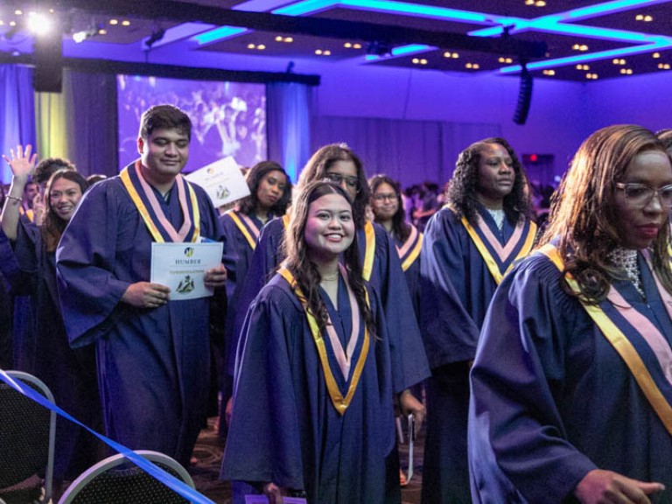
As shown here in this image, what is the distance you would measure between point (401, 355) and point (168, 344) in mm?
1133

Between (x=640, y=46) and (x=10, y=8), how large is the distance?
10885 millimetres

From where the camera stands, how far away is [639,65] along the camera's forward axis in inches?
710

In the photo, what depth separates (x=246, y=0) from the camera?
40.6 feet

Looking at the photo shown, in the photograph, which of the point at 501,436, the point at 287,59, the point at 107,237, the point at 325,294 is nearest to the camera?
the point at 501,436

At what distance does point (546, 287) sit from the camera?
2104 mm

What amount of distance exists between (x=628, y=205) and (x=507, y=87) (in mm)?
19753

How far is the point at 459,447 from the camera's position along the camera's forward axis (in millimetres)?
4352

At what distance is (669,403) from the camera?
80.2 inches

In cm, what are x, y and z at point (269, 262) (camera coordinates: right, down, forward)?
(-31, 5, 420)

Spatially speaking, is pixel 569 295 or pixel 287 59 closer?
pixel 569 295

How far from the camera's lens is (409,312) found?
3965 mm

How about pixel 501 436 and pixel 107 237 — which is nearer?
pixel 501 436

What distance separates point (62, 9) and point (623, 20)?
8.17m

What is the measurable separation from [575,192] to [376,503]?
5.39ft

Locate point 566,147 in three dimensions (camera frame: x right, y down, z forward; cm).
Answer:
(545, -247, 2169)

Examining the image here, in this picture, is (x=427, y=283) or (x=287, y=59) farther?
(x=287, y=59)

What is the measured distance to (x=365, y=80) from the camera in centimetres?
1928

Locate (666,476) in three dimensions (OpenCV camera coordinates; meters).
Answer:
(0.75, 0.51, 2.09)

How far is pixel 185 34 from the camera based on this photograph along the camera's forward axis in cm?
1572

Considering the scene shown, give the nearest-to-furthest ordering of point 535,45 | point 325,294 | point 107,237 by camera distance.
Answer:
point 325,294 < point 107,237 < point 535,45

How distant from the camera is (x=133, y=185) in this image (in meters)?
4.26

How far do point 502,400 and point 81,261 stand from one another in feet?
8.38
